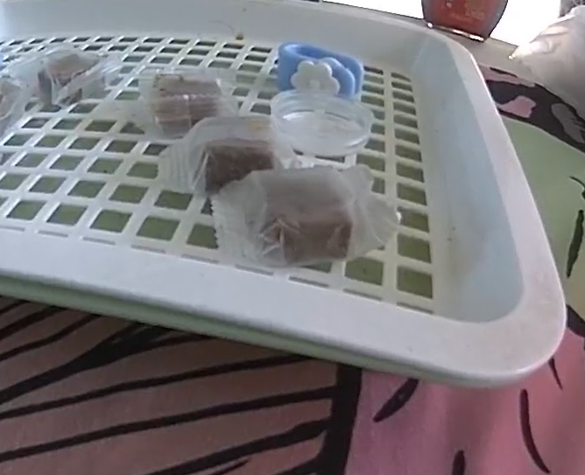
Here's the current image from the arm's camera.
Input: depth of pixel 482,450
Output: 12.7 centimetres.
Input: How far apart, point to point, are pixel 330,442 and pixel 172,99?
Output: Around 13.5 centimetres, point to point.
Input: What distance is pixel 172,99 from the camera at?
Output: 19.5 centimetres or so.
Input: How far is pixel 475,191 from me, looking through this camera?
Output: 17.5 centimetres from the camera.
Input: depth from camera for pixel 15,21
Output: 30.9 centimetres from the camera.
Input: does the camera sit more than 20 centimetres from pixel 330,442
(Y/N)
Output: N
